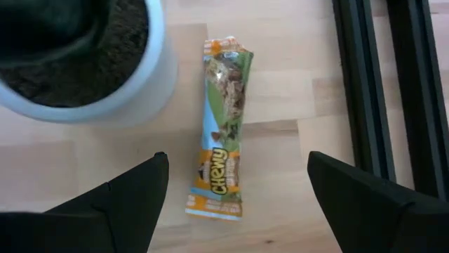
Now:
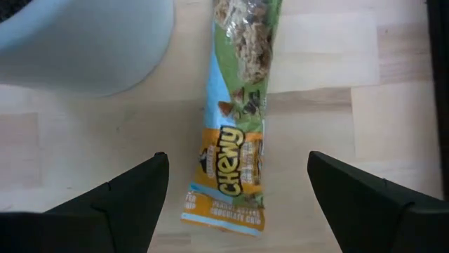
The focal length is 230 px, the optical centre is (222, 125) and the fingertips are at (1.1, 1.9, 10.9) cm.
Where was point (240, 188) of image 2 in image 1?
[226, 189]
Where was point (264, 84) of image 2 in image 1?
[240, 119]
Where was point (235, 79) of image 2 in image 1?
[221, 117]
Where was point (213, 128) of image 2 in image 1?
[207, 149]
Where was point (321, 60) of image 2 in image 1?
[277, 102]
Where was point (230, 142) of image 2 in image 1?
[219, 158]
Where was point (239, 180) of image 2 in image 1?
[225, 183]
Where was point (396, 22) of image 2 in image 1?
[324, 77]
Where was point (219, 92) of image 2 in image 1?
[211, 125]
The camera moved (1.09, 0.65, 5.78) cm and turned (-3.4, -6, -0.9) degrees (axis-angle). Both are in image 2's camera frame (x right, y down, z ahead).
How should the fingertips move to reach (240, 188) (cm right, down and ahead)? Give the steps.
In image 1: (226, 189)
Lens distortion: small
Without the rotation = (226, 189) rotated by (3.4, 6, 0.9) degrees = (249, 175)
Disparity in y = 175 - 188 = -13 px
Pixels from centre = 175 - 125 = 50 px
Depth = (focal length * move down - pixels from centre * move ahead) / disparity = (230 * 0.65 - 50 * 5.78) / (-13) = (149.5 - 289) / (-13) = -139.5 / (-13) = 10.7 cm
Right of the camera = (x - centre x) * depth / focal length = (240 - 222) * 10.7 / 230 = 0.8 cm
Down from the camera = (y - centre y) * depth / focal length = (188 - 125) * 10.7 / 230 = 2.9 cm
From the fingertips = (right, down, depth) - fingertips = (0.8, 2.9, 10.7) - (1.1, 1.9, 10.9) = (-0.3, 1.0, -0.2) cm
If I closed now, would that point be between the fingertips? yes
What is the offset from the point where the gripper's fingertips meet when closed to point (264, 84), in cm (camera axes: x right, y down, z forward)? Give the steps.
In image 1: (240, 119)
Lens distortion: small
Without the rotation = (240, 119) rotated by (3.4, 6, 0.9) degrees = (265, 106)
Disparity in y = 106 - 84 = 22 px
Pixels from centre = 106 - 125 = -19 px
Depth = (focal length * move down - pixels from centre * move ahead) / disparity = (230 * 0.65 - (-19) * 5.78) / 22 = (149.5 - (-109.82)) / 22 = 259.32 / 22 = 11.8 cm
Right of the camera = (x - centre x) * depth / focal length = (264 - 222) * 11.8 / 230 = 2.2 cm
Down from the camera = (y - centre y) * depth / focal length = (84 - 125) * 11.8 / 230 = -2.1 cm
From the fingertips = (right, down, depth) - fingertips = (2.2, -2.1, 11.8) - (1.1, 1.9, 10.9) = (1.1, -4.0, 0.9) cm
If I closed now, would that point be between the fingertips? no
